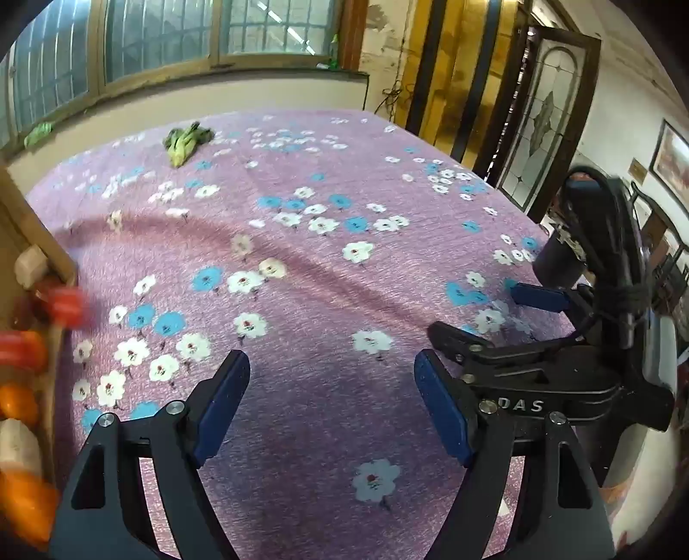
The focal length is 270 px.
The camera is separated from the surface at (237, 474) by 9.8 cm.
Comparing how far the surface at (159, 369) and the surface at (467, 414) are from the camera, the farther is the surface at (159, 369).
The extra depth of the surface at (313, 361) over the surface at (305, 442) is 3.0 cm.
Seen from the camera, the surface at (293, 412) lies at a depth of 12.5 cm.
The scene depth at the surface at (203, 334) is 14.3 cm.
The surface at (467, 414) and the surface at (237, 474) are 10.7 cm apart.
